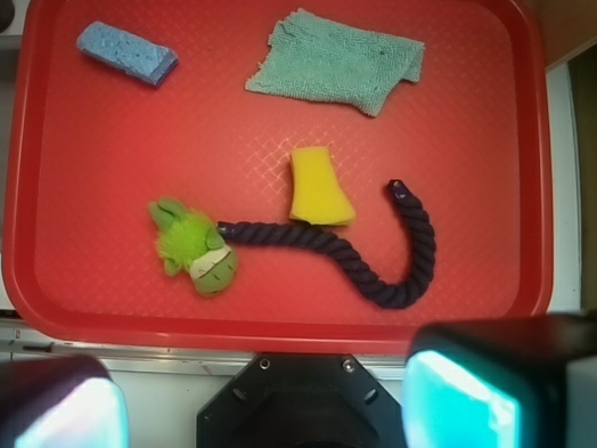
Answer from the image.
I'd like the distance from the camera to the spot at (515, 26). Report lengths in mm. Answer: Roughly 284 millimeters.
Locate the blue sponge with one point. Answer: (127, 50)
